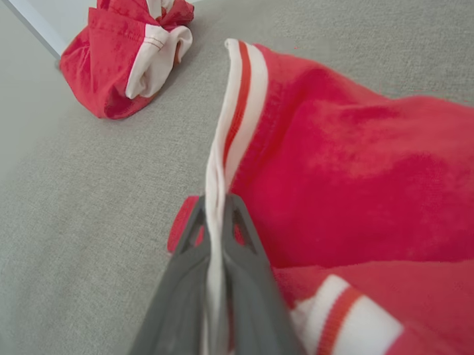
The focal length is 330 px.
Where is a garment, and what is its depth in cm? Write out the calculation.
Position in the image: (122, 53)
Opposite edges: (89, 12), (169, 71)
Apparent span = sqrt((169 - 89)^2 + (71 - 12)^2) = 99 px
Physical span ≈ 9.0 cm
Distance from the camera = focal length * physical span / apparent span = 330 * 9.0 / 99 = 30.0 cm
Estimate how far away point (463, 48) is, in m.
0.172
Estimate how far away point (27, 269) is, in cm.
28.7
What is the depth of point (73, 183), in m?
0.317
